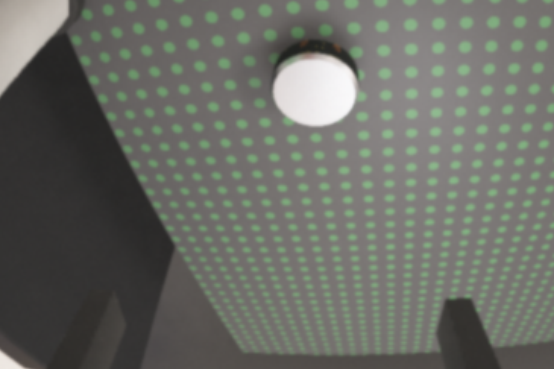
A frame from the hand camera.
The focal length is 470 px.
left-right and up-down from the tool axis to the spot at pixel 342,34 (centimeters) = right by 3.8, up by 1.3
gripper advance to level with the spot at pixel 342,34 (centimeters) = 33.5
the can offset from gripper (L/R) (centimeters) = right by 1.2
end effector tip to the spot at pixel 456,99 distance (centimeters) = 38.6
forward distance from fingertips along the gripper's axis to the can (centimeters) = 31.3
